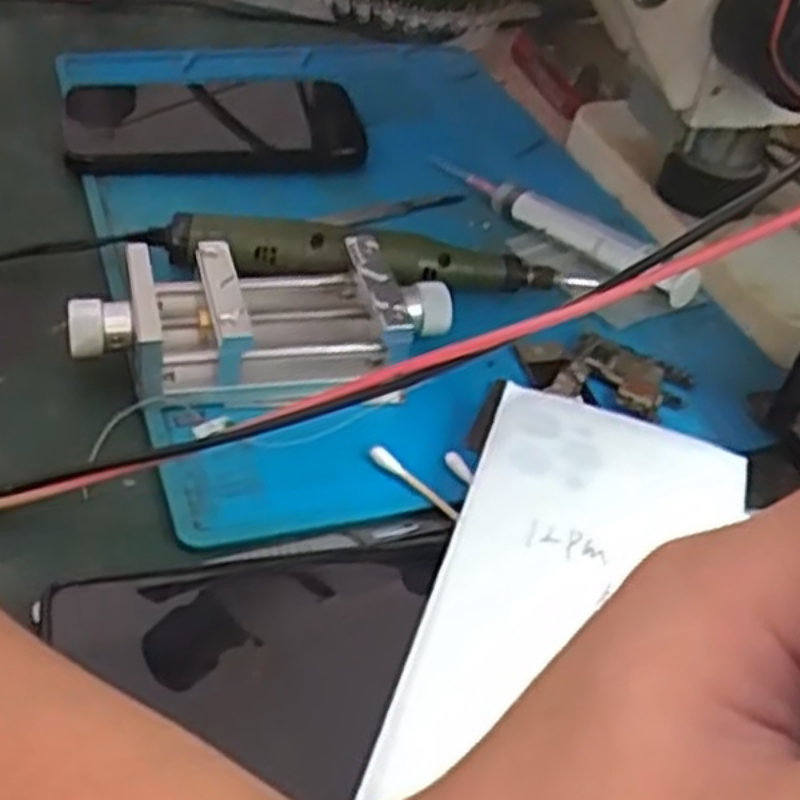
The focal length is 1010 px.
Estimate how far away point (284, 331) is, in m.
0.353
